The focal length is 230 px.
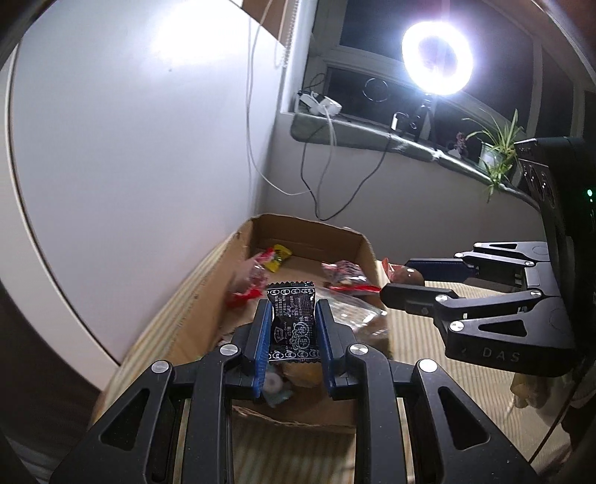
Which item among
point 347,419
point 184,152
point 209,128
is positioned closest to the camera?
point 347,419

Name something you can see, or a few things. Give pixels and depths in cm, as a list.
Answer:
- black printed sachet (294, 324): 11.3 cm

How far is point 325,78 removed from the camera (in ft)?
3.529

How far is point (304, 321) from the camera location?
114 mm

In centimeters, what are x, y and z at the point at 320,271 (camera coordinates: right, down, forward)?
(4.0, 3.5, 33.5)

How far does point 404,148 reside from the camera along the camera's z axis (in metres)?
0.548

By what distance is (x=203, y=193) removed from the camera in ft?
1.070

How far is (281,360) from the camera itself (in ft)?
0.340

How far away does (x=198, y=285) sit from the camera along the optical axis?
290 millimetres

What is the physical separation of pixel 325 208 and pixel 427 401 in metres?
0.671

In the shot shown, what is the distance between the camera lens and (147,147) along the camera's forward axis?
17.6 centimetres

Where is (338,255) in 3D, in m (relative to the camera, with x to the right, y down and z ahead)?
(0.068, 0.013, 0.346)

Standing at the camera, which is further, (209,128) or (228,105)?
(228,105)

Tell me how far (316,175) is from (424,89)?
506 mm

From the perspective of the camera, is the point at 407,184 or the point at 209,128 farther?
the point at 407,184

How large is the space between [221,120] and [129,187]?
0.652 ft

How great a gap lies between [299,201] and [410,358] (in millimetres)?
557

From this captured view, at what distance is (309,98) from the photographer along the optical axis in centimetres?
61.8
